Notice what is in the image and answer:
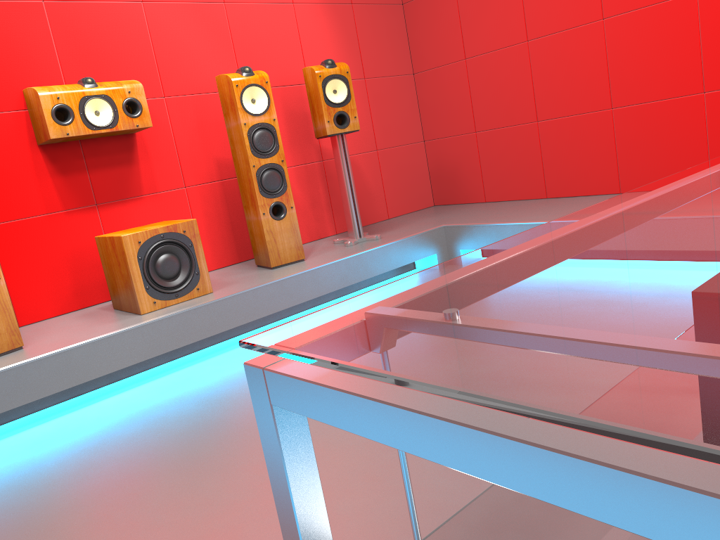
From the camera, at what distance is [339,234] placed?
422cm

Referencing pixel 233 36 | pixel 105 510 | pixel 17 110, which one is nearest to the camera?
pixel 105 510

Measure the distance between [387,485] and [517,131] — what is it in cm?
315

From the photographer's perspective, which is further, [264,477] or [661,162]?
[661,162]

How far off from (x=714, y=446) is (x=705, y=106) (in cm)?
362

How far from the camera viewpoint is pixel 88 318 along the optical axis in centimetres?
289

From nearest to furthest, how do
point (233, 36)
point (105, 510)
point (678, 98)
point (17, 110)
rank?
point (105, 510) → point (17, 110) → point (678, 98) → point (233, 36)

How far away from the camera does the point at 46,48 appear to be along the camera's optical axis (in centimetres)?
303

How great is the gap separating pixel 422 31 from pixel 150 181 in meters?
2.30

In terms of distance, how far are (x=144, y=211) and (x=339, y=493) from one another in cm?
233

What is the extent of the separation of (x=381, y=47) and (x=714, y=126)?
2241 millimetres

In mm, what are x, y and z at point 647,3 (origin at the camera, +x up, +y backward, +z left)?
(1424, -3337, -1537)

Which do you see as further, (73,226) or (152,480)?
(73,226)

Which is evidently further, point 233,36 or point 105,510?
point 233,36

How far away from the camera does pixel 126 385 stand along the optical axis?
263 centimetres

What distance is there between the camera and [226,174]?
3679 millimetres

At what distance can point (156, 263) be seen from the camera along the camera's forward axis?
280 cm

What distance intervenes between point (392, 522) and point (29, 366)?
162 cm

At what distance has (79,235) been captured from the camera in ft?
10.3

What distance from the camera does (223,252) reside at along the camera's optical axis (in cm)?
368

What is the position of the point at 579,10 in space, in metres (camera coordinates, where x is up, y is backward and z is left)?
(1.50, -3.62, -1.28)

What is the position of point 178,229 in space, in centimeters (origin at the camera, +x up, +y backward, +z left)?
(19, -285, 83)

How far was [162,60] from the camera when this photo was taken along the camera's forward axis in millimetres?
3406
